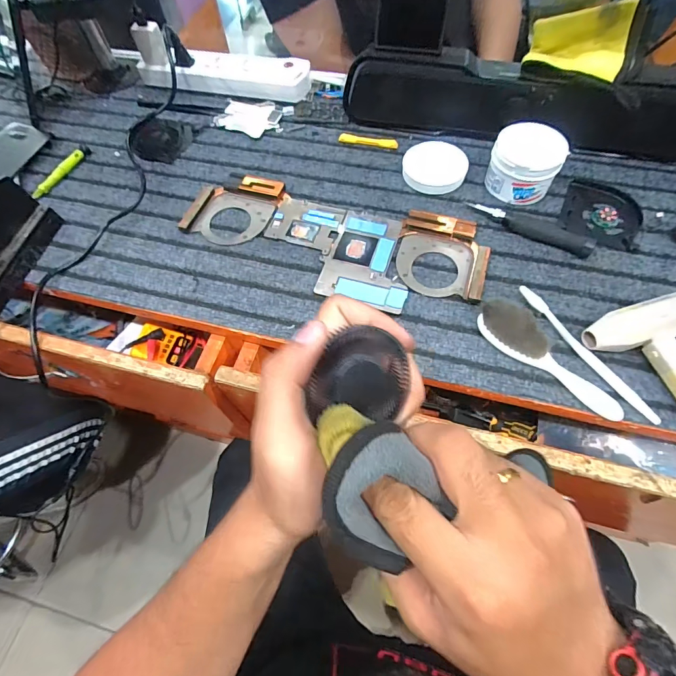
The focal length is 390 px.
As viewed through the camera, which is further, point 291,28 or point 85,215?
point 291,28

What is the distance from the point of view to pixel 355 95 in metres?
0.523

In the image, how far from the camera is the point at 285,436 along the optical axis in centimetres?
17.3

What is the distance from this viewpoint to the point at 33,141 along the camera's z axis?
1.819 ft

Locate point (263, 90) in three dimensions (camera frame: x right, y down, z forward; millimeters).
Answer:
(-109, -364, 578)

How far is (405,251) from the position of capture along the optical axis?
17.34 inches

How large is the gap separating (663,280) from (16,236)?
2.327ft

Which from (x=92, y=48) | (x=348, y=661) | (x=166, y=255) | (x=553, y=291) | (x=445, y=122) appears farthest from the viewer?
(x=92, y=48)

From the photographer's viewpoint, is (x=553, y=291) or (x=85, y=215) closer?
(x=553, y=291)

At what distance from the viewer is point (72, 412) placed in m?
0.650

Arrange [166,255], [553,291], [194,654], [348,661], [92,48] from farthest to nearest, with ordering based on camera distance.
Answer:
1. [92,48]
2. [166,255]
3. [553,291]
4. [348,661]
5. [194,654]

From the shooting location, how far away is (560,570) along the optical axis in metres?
0.160

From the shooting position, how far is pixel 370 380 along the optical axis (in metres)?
0.199

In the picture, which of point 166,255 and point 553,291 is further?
point 166,255

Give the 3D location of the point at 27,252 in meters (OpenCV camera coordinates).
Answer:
(-0.358, -0.099, 0.454)

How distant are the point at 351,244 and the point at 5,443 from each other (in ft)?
1.948

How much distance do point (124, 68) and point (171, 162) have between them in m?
0.259

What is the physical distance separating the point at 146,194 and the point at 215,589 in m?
0.464

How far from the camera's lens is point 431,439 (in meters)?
0.173

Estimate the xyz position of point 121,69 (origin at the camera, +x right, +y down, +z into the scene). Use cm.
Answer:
(-35.2, -43.6, 63.9)

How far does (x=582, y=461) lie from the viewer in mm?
334

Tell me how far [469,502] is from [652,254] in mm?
422

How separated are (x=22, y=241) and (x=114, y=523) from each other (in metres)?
0.885
